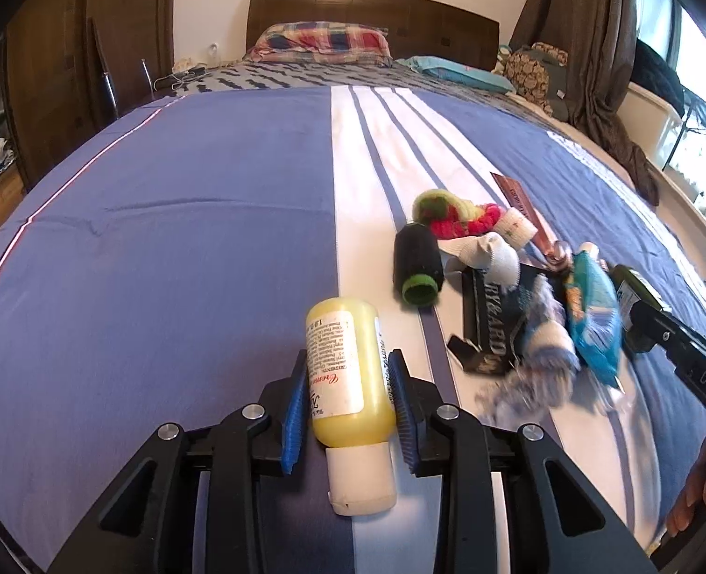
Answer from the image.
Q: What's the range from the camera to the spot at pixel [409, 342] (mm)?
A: 140mm, roughly.
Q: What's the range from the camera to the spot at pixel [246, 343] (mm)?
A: 131mm, roughly.
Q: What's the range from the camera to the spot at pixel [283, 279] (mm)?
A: 159mm, roughly.
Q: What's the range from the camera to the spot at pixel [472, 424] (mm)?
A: 68mm, roughly.
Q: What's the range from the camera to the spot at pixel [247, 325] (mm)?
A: 137mm, roughly.
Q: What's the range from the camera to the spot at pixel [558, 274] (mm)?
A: 155mm, roughly.
